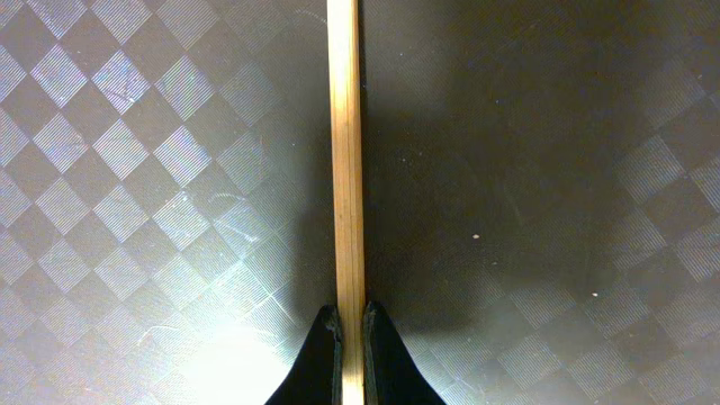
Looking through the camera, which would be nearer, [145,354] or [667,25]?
[667,25]

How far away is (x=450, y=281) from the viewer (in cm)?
9.5

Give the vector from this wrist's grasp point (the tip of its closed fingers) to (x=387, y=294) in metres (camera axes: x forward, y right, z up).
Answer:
(0.002, 0.008, 0.010)

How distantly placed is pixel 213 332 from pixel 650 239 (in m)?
0.117

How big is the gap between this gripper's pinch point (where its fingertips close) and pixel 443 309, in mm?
24

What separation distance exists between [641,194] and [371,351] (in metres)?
0.074

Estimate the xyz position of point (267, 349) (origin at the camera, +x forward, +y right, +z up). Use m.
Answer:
(0.102, -0.025, -0.042)

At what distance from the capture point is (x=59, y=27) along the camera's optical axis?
9.5 centimetres

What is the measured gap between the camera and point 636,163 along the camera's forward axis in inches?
3.40

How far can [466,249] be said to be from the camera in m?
0.093

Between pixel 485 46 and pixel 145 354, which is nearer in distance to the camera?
pixel 485 46

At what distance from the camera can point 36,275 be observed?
0.346ft

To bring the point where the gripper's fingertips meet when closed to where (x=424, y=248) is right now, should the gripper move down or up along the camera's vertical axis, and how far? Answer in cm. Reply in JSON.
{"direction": "up", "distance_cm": 2.3}

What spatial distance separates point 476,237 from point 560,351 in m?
0.038

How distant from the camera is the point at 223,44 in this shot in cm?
9.1

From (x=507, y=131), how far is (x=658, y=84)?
0.035 m

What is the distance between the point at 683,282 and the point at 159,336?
0.140 meters

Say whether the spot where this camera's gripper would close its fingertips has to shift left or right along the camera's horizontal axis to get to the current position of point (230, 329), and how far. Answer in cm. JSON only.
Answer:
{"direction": "left", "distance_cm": 3.5}

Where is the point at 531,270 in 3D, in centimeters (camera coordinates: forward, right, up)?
(9.2, 4.4, -1.8)

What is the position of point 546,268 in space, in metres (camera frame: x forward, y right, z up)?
(0.092, 0.048, -0.017)

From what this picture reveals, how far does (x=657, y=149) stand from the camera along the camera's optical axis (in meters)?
0.085

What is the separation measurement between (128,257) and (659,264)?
14.0 cm

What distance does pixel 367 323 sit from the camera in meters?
0.088

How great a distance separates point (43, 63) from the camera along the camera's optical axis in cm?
9.6
